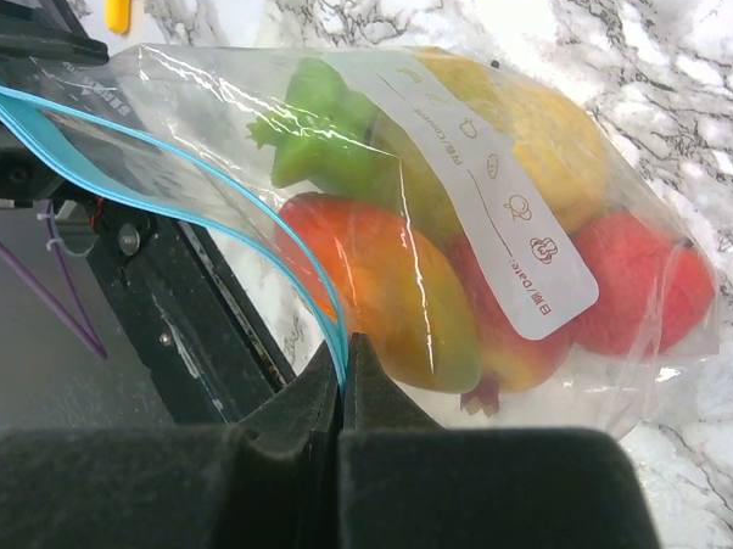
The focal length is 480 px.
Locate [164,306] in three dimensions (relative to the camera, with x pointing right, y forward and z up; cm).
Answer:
(-18.7, 44.4, -2.9)

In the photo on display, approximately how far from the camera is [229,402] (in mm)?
415

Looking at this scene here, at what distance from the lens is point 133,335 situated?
0.470 meters

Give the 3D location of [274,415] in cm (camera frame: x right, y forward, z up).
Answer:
(-1.6, 8.3, -2.5)

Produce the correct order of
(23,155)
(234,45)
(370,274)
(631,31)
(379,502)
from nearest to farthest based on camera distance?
(379,502) < (370,274) < (23,155) < (631,31) < (234,45)

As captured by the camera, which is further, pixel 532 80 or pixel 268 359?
pixel 268 359

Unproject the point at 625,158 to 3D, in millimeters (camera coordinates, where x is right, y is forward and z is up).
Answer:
(137, 251, 61)

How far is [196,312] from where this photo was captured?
427mm

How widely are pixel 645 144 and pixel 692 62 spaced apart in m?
0.042

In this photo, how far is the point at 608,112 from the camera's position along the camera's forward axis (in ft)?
0.833

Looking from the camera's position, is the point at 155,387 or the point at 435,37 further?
the point at 155,387

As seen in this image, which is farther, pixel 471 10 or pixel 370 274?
pixel 471 10

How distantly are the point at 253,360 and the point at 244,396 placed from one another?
3.4 cm

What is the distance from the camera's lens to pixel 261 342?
396 millimetres

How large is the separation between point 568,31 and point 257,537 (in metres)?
0.294

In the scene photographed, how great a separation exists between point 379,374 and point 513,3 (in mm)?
258

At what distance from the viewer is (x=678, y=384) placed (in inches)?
9.77

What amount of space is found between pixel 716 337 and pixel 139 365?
467 mm

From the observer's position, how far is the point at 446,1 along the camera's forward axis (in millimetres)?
292

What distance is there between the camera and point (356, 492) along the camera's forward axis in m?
0.031

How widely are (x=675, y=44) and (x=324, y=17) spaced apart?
21.9 centimetres

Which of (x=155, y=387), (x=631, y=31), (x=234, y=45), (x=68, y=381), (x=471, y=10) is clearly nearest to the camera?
(x=631, y=31)

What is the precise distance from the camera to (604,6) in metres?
0.250
